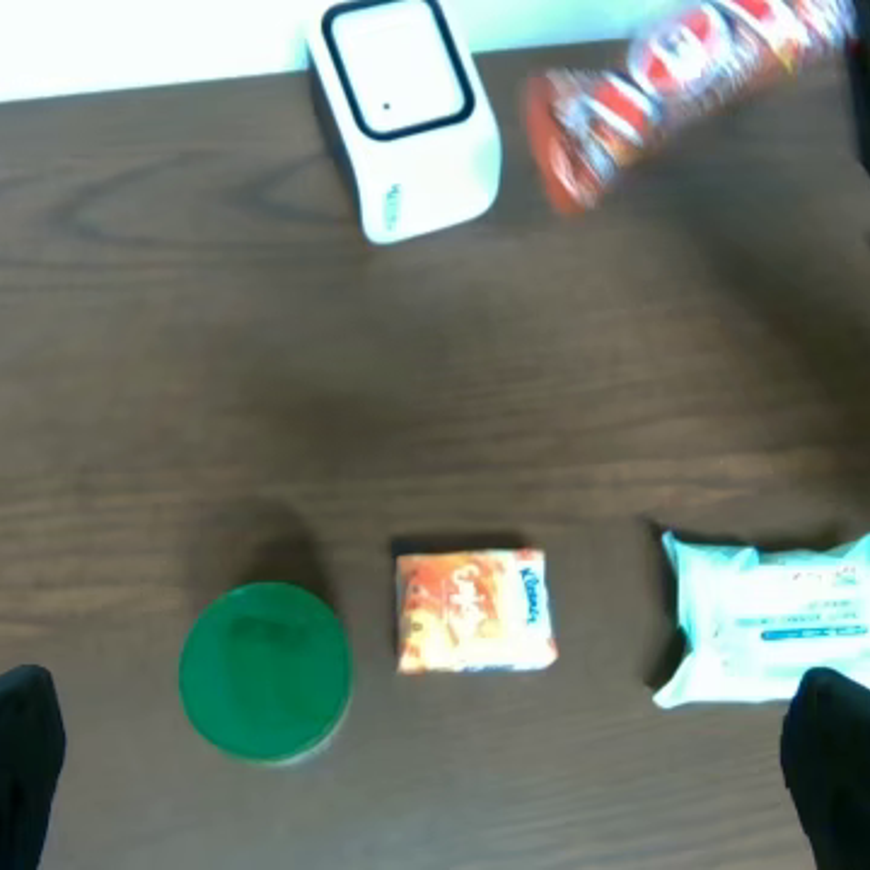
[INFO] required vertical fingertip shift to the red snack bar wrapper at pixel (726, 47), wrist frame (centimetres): up by 7.4
